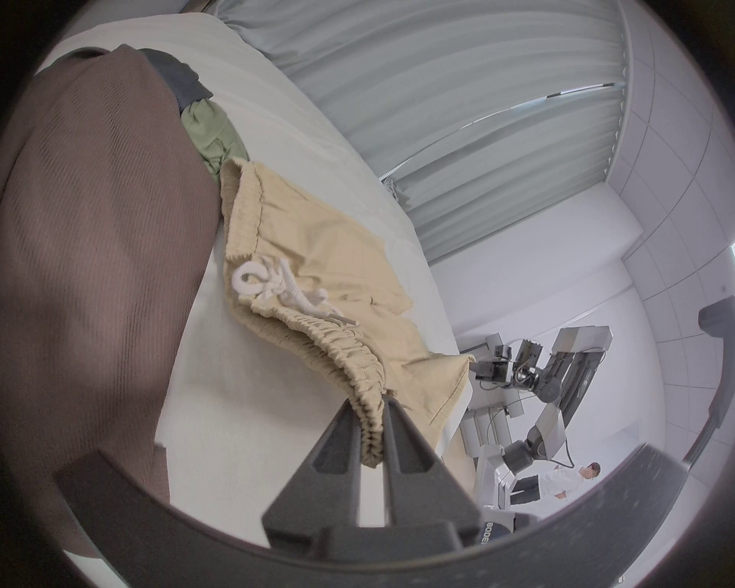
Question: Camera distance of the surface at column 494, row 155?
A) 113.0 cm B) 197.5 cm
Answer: A

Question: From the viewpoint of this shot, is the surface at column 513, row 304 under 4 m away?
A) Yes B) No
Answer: A

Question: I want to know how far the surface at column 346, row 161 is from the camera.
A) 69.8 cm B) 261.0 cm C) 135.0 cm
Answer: A

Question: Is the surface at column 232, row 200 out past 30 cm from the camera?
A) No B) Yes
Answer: A

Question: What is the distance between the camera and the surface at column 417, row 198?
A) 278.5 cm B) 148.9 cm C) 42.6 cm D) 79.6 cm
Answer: B

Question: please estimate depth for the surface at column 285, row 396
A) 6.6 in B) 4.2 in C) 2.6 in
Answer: A

